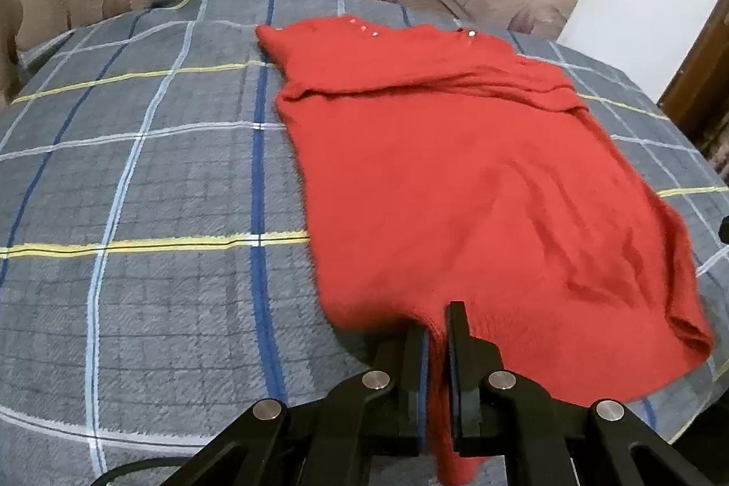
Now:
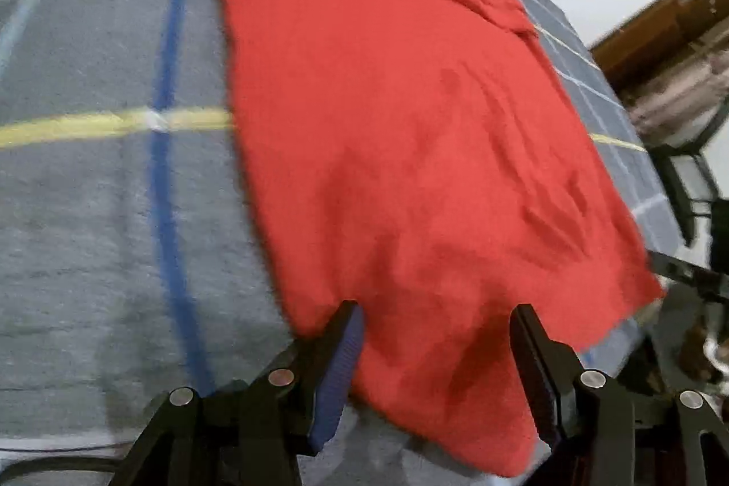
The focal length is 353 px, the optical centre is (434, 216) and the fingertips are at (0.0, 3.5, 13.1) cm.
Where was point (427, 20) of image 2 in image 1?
[470, 125]
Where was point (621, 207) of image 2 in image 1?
[688, 257]
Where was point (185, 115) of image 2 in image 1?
[273, 234]
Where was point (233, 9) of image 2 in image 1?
[301, 149]
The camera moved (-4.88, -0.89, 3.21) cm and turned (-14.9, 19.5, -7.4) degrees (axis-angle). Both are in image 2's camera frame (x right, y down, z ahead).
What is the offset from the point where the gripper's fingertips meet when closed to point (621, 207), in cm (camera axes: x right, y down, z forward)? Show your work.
In image 1: (688, 257)
Lens distortion: too large to triangulate
Estimated depth ~ 30.9 cm
Right of the camera ~ 18.2 cm
Down from the camera ~ -1.0 cm
Offset = (right, down, depth) - fingertips = (18.2, -1.0, 30.9) - (0.0, 3.5, 13.1) = (18.2, -4.5, 17.8) cm
Would the fingertips close on that exact spot? no
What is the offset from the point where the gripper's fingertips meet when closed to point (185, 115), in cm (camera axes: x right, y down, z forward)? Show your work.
In image 1: (273, 234)
Lens distortion: too large to triangulate
Estimated depth ~ 11.1 cm
Right of the camera ~ -10.0 cm
Down from the camera ~ -4.1 cm
Offset = (right, down, depth) - fingertips = (-10.0, -4.1, 11.1) - (0.0, 3.5, 13.1) = (-10.0, -7.6, -2.0) cm
Would the fingertips close on that exact spot? no
